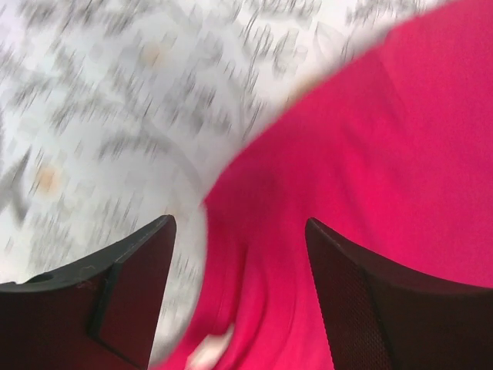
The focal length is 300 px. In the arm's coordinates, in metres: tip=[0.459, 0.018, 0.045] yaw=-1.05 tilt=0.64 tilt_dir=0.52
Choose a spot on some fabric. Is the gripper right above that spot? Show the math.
Fabric: pixel (382, 156)
Going straight down, the gripper lands at: (238, 205)
Gap right in the image ≈ 0.081 m
Gap up in the image ≈ 0.031 m
Image right, in the arm's axes = (cos(yaw), sin(yaw)) = (cos(-1.05), sin(-1.05)) = (0.498, -0.867)
Image up, in the arm's axes = (-sin(yaw), cos(yaw)) = (0.867, 0.498)
Move = gap right × image right + gap up × image up = 0.081 × (0.498, -0.867) + 0.031 × (0.867, 0.498) = (0.067, -0.055) m
Target = tip + move = (0.459, 0.018) + (0.067, -0.055) = (0.526, -0.037) m
Length of the move = √(0.067² + (-0.055)²) = 0.087 m
Lined up (within 0.02 m)? 0.087 ≥ 0.02, so no
